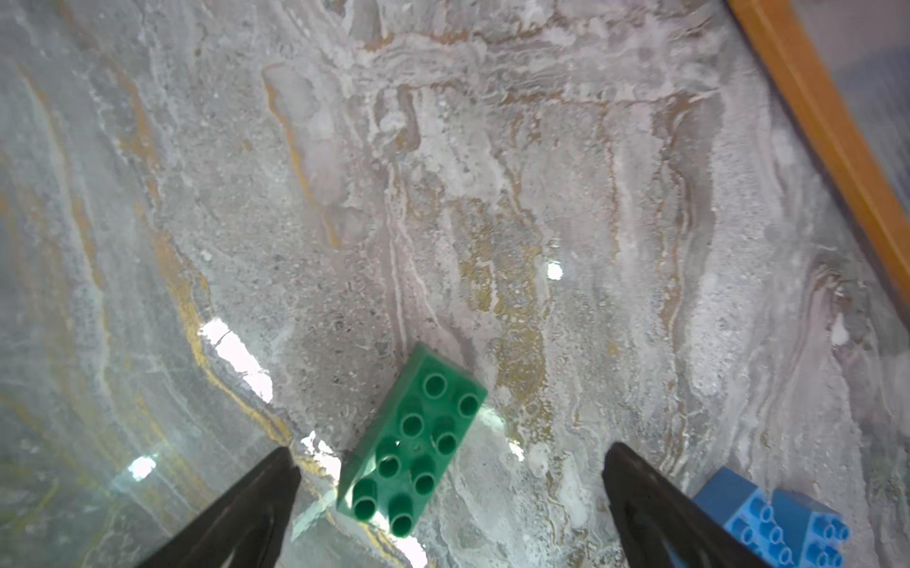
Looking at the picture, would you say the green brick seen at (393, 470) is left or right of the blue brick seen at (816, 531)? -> Left.
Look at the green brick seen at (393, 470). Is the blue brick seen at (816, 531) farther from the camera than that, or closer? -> Farther.
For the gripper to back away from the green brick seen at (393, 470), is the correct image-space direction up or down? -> Up.
